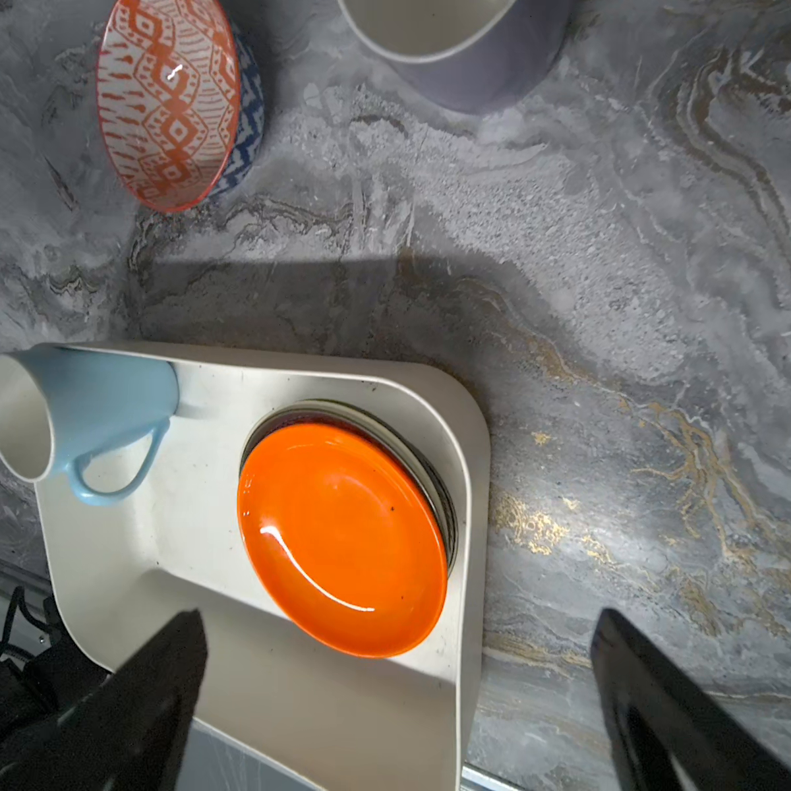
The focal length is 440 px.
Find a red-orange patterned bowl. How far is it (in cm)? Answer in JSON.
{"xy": [166, 84], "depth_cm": 29.7}
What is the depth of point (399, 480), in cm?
24.3
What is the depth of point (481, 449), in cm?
23.3
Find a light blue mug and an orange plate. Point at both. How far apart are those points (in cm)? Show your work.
Light blue mug: at (70, 405), depth ≈ 28.9 cm
Orange plate: at (337, 523), depth ≈ 28.7 cm
Gap in the image plane ≈ 18.9 cm
Depth gap = 28.9 - 28.7 = 0.2 cm
Straight-line distance = sqrt(gap in the image plane^2 + depth gap^2) = sqrt(18.9^2 + 0.2^2) = 18.9 cm
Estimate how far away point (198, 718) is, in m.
0.319
